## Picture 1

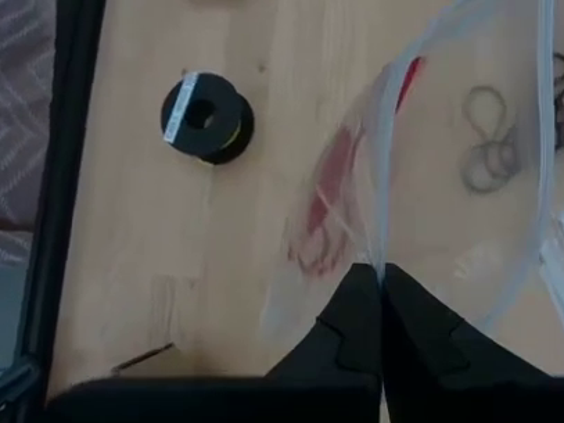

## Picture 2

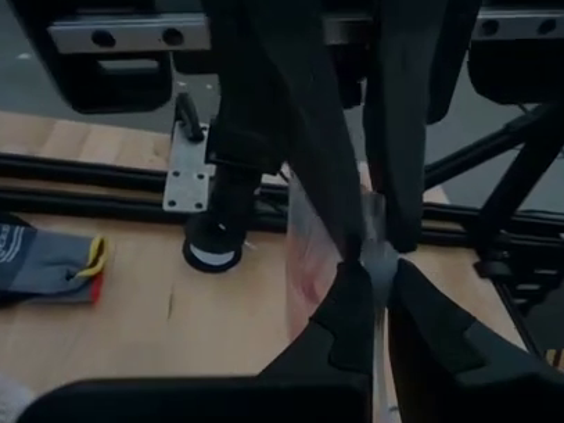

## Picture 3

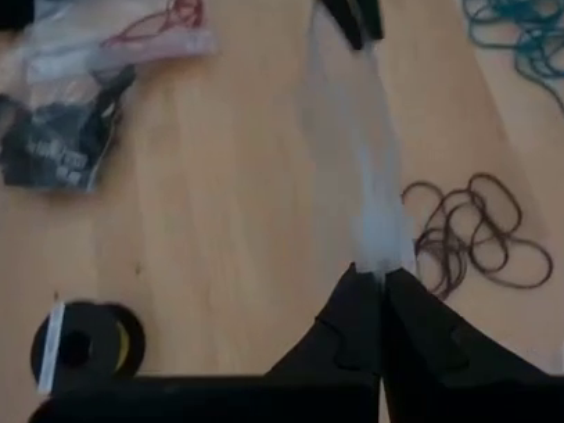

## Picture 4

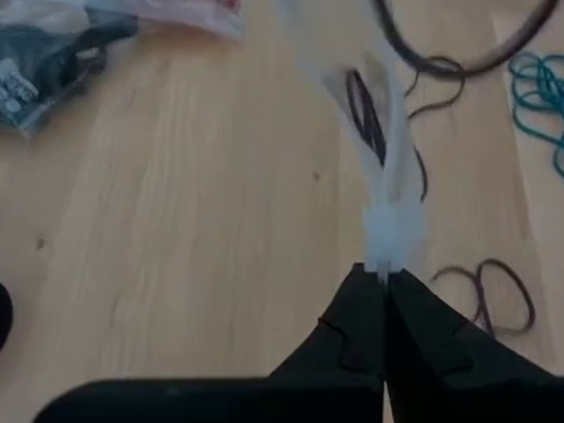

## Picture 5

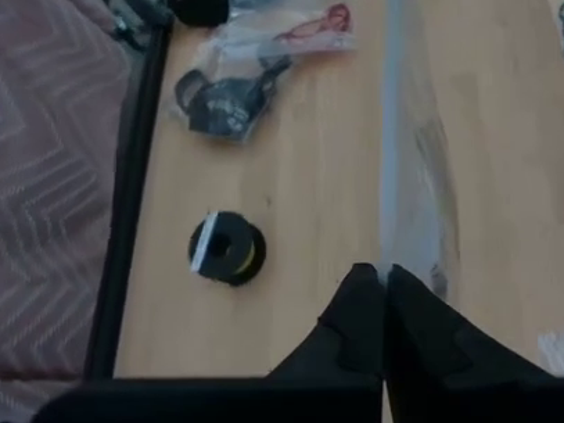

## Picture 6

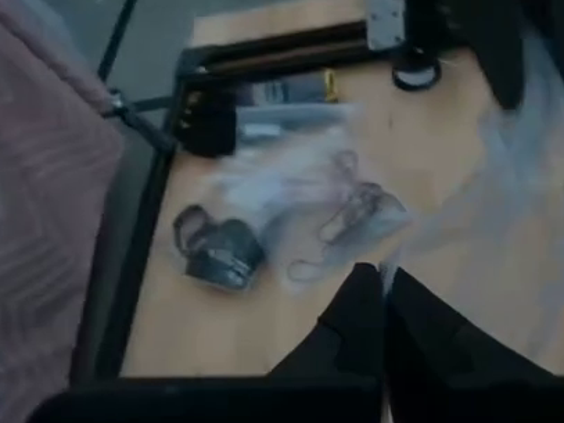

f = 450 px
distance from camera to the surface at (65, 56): 134.5 cm
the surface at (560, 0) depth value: 9.0 cm
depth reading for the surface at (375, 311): 7.7 cm
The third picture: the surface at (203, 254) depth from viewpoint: 36.3 cm
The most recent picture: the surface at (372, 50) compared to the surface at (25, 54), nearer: the surface at (372, 50)
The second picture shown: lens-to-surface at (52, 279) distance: 44.5 cm
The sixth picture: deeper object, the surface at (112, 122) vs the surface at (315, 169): the surface at (112, 122)
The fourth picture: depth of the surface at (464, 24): 35.8 cm
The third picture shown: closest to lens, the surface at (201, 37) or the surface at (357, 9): the surface at (357, 9)
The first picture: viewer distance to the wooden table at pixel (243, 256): 37.0 cm
